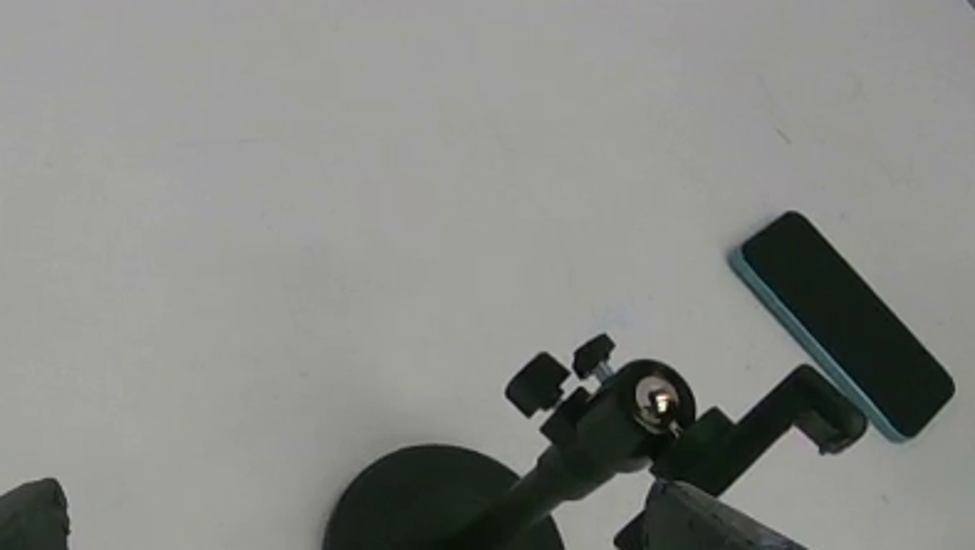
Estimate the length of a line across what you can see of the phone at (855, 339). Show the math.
True size ≈ 14.3 cm
Edges: (758, 233), (929, 419)
Size in the image = √((929 − 758)² + (419 − 233)²) = 253 px
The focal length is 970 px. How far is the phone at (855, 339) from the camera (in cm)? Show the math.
Distance from the camera = focal length × true size ÷ size in the image = 970 × 14.3 ÷ 253 = 54.8 cm
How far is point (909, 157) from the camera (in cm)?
66.9
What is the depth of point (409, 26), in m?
0.584
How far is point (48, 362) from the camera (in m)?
0.421
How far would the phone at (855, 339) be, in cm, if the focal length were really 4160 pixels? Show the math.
Distance from the camera = focal length × true size ÷ size in the image = 4160 × 14.3 ÷ 253 = 235.1 cm
